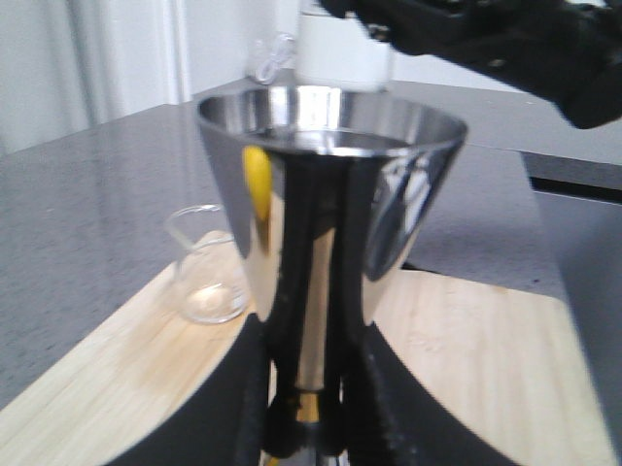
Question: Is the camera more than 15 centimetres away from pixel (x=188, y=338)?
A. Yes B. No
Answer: A. Yes

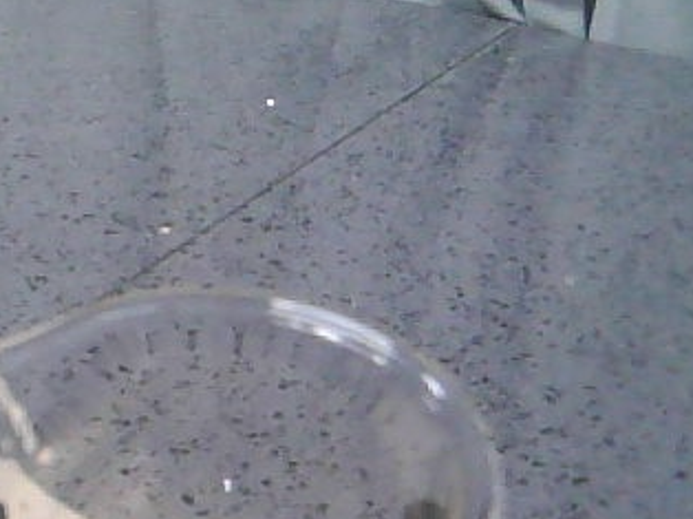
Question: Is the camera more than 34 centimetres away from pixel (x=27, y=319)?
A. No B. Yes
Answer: A. No

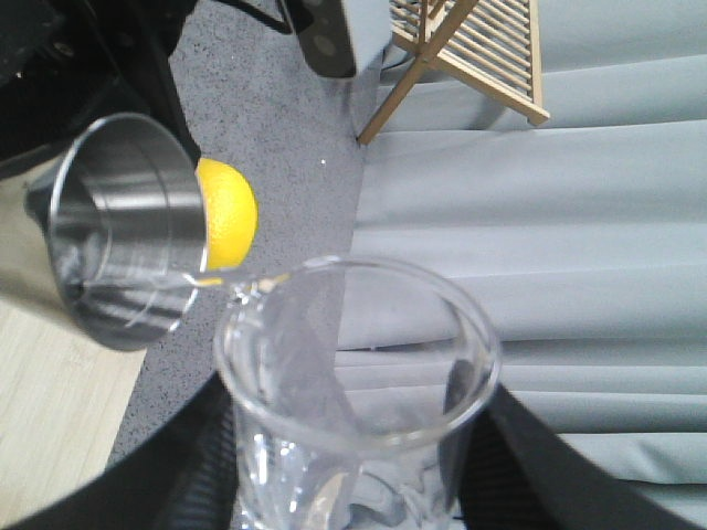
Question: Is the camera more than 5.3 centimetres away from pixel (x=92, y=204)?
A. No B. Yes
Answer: B. Yes

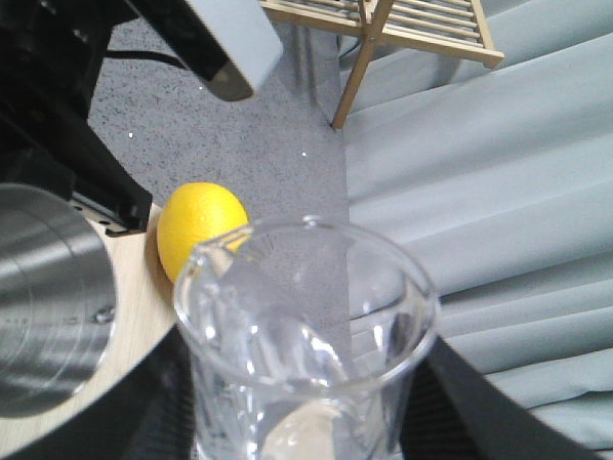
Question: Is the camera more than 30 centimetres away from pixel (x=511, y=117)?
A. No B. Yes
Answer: B. Yes

